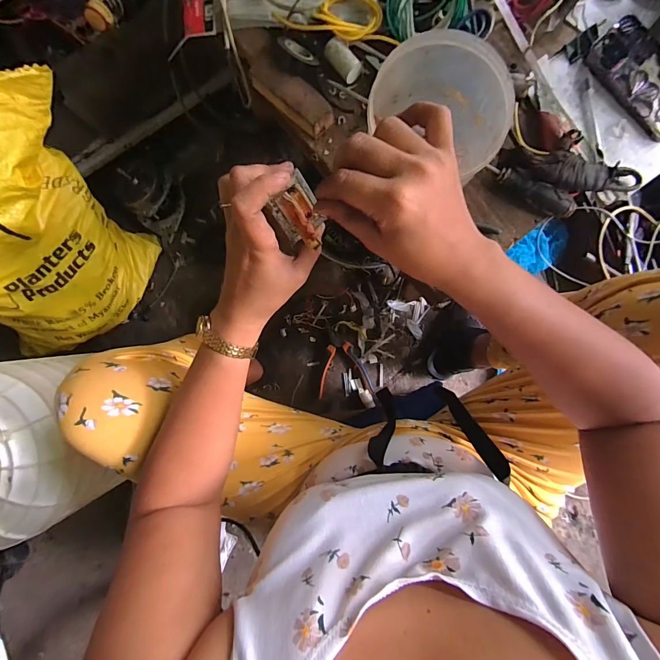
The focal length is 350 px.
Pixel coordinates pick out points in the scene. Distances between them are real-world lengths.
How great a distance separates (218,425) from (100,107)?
2.385 feet

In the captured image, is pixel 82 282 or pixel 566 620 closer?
pixel 566 620

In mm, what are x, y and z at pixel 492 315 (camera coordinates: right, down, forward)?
(131, -11, 279)

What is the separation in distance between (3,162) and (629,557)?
763mm

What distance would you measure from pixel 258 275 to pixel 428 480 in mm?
222

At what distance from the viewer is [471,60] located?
351mm

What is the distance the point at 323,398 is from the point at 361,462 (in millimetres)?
416

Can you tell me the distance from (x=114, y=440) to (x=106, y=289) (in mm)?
456

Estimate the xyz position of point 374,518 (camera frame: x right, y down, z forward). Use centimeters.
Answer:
(3.4, 14.5, 26.8)

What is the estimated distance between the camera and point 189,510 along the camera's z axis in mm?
327

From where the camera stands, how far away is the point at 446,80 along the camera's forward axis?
0.380 metres

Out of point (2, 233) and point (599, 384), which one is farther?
point (2, 233)

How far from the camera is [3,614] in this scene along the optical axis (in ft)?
2.351

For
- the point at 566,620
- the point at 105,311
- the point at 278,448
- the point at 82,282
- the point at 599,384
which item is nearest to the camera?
the point at 566,620

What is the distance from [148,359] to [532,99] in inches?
24.24

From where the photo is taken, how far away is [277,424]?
46.8cm

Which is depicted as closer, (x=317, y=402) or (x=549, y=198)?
(x=549, y=198)

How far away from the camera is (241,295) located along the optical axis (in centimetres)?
31.1

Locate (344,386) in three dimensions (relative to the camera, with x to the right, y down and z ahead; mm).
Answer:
(34, 131, 807)

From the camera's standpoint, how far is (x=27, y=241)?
55.2cm

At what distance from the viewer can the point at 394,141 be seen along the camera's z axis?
0.771 feet

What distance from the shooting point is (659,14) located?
1.607 ft

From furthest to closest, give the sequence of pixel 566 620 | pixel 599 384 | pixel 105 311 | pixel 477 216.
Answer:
pixel 105 311 → pixel 477 216 → pixel 599 384 → pixel 566 620
